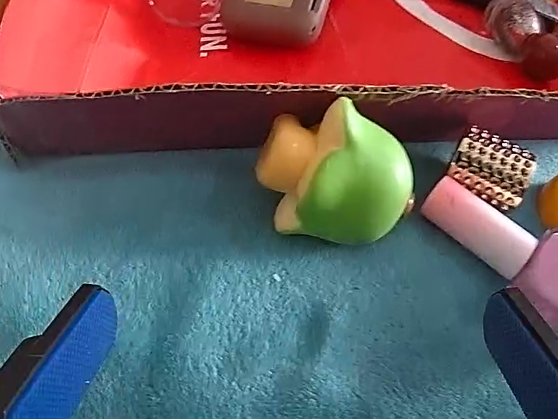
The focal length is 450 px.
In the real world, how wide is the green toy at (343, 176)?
40 mm
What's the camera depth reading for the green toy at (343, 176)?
125 mm
